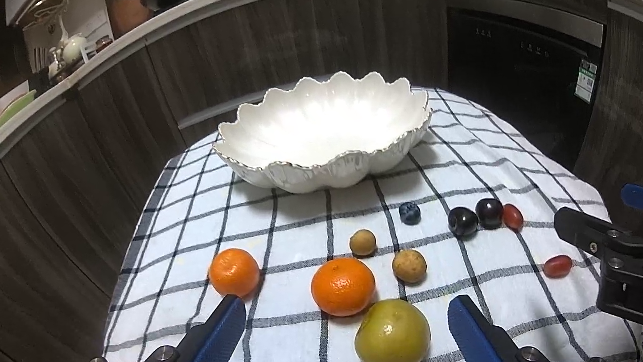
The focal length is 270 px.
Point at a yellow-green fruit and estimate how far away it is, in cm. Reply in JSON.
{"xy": [393, 334], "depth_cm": 14.3}
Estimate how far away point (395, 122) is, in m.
0.376
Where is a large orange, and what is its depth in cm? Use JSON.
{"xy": [344, 285], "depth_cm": 18.2}
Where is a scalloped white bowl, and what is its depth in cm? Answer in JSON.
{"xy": [269, 174], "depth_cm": 25.2}
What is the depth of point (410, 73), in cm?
86.4
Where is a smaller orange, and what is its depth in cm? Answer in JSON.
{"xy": [234, 272], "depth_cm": 20.9}
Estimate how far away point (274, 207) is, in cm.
30.6
